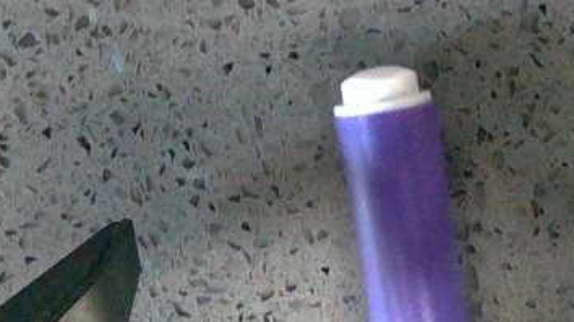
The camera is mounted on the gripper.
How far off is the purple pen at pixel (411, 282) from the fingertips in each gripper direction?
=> right 0.3 cm, then down 0.2 cm, then back 0.6 cm
